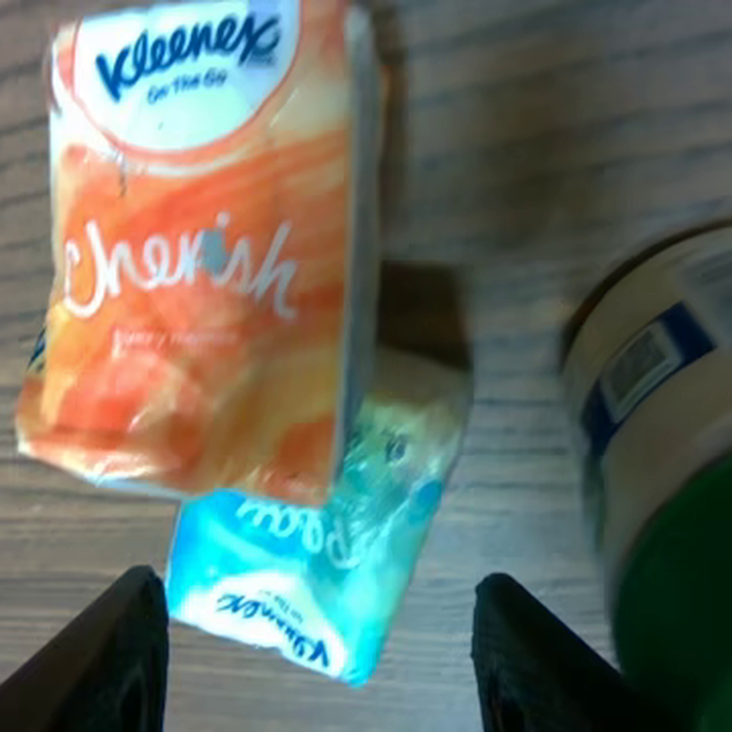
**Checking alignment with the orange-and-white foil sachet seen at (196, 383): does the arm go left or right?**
left

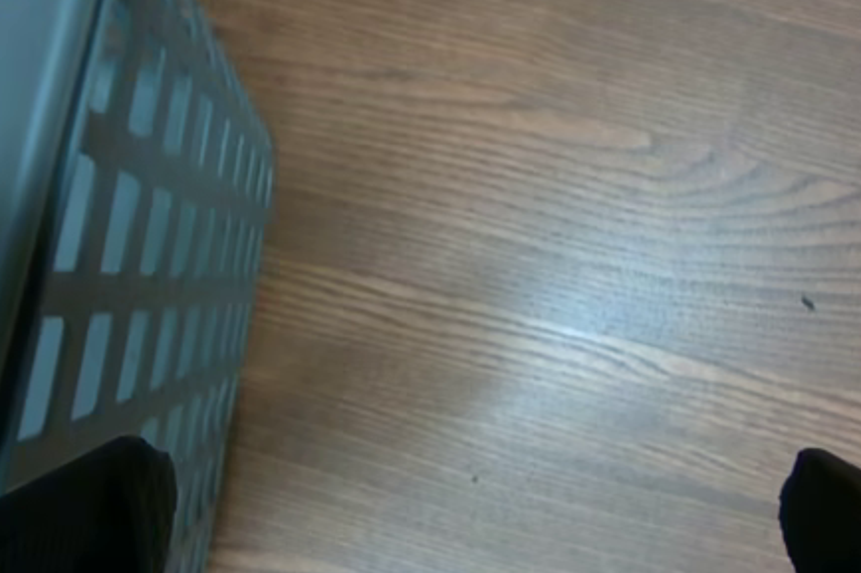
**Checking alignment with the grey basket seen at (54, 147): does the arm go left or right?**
left

